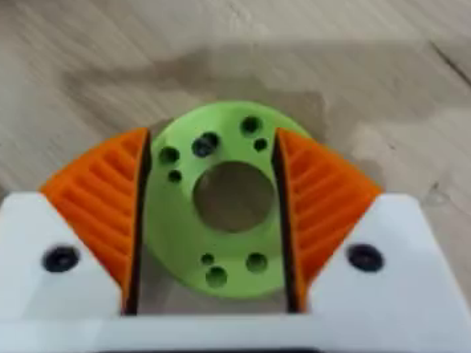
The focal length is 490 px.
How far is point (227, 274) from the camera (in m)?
0.221
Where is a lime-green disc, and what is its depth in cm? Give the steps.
Pixel: (226, 263)
Edge pixels: (205, 292), (235, 101)
Span in pixels = √((235 − 205)² + (292 − 101)²) = 193 px
Actual span ≈ 8.7 cm
Distance = focal length × actual span / span in pixels = 490 × 8.7 / 193 = 22.1 cm
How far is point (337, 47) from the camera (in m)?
0.223
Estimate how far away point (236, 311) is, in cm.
23.1
